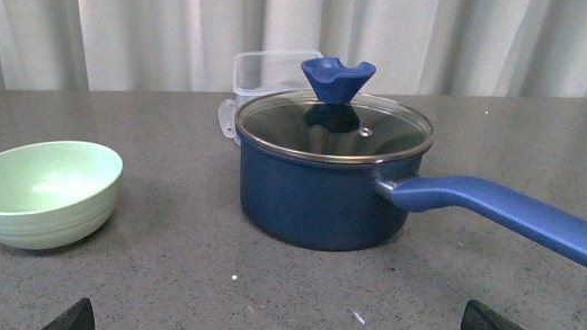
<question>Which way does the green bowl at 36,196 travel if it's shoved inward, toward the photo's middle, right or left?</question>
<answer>right</answer>
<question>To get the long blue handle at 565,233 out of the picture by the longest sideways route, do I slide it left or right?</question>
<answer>left</answer>
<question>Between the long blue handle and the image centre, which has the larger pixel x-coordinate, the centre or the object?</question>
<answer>the object</answer>
